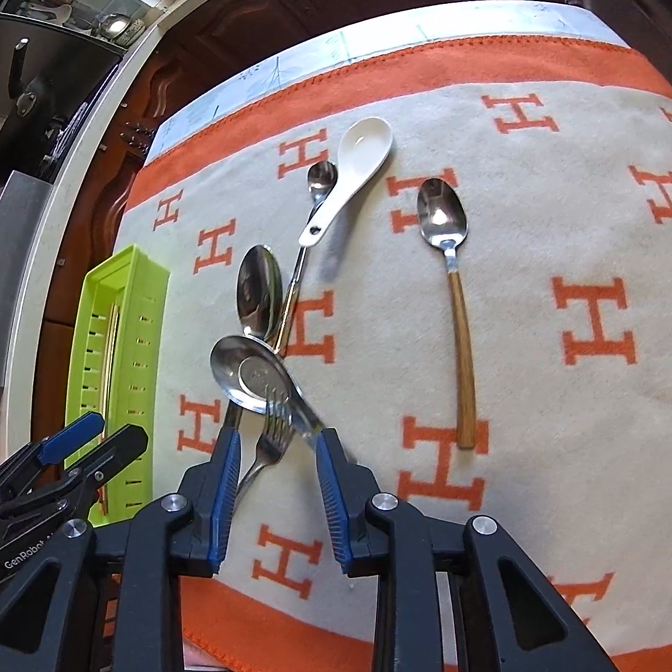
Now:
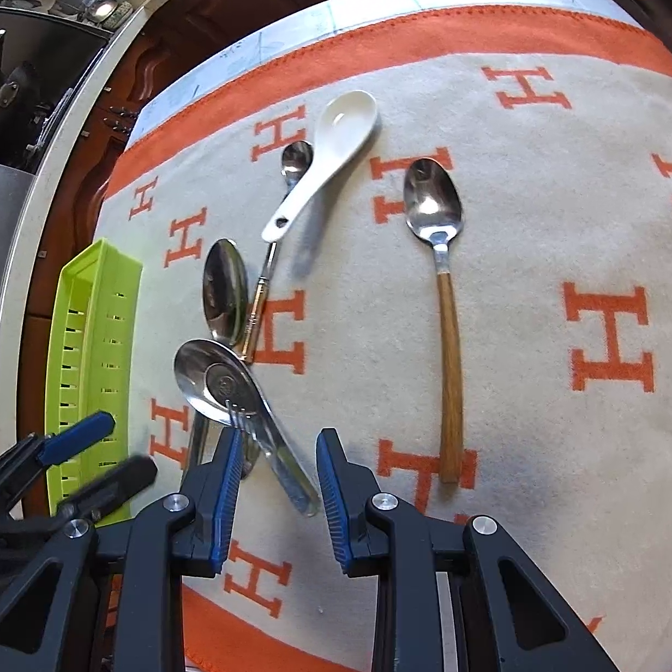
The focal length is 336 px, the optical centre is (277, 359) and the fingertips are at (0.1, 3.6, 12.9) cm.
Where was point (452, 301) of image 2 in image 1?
[462, 296]
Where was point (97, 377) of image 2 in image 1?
[126, 375]
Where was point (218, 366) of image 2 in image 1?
[252, 360]
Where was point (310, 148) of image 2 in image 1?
[334, 168]
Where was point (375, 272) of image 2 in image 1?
[395, 274]
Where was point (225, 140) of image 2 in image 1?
[250, 158]
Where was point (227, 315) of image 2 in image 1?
[261, 313]
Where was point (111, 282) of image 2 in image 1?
[141, 286]
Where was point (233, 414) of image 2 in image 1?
[269, 401]
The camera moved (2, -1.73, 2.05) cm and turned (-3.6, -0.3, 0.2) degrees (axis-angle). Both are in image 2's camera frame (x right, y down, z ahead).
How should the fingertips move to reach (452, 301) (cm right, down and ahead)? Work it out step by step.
Same point in image 1: (462, 296)
Lens distortion: too large to triangulate
Depth by eye ≈ 12.1 cm
Right of the camera ≈ 7.1 cm
Down from the camera ≈ -2.3 cm
From the fingertips = (right, down, depth) - fingertips = (7.1, -2.3, 12.1) - (0.1, 3.6, 12.9) = (7.0, -5.9, -0.8) cm
Would the fingertips close on that exact spot? no
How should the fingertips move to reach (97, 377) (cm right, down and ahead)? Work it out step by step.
Same point in image 1: (126, 375)
Lens distortion: too large to triangulate
Depth by eye ≈ 24.3 cm
Right of the camera ≈ -14.5 cm
Down from the camera ≈ 1.5 cm
From the fingertips = (right, down, depth) - fingertips = (-14.5, 1.5, 24.3) - (0.1, 3.6, 12.9) = (-14.6, -2.1, 11.4) cm
Would the fingertips close on that exact spot? no
